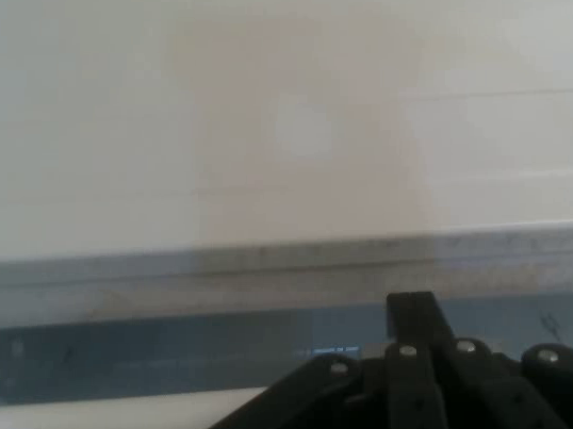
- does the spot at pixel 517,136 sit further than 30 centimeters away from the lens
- No
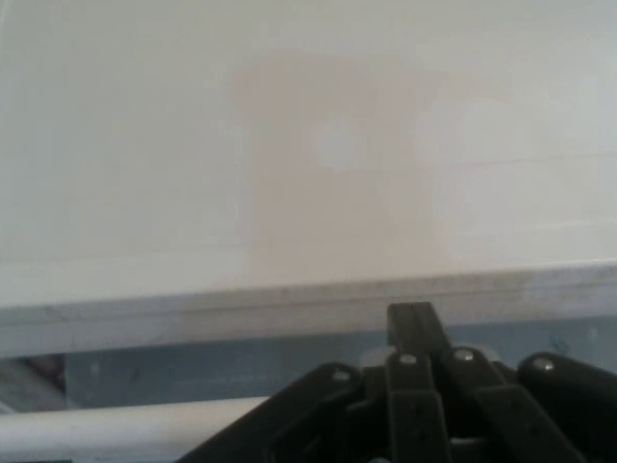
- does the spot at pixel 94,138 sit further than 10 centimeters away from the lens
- Yes
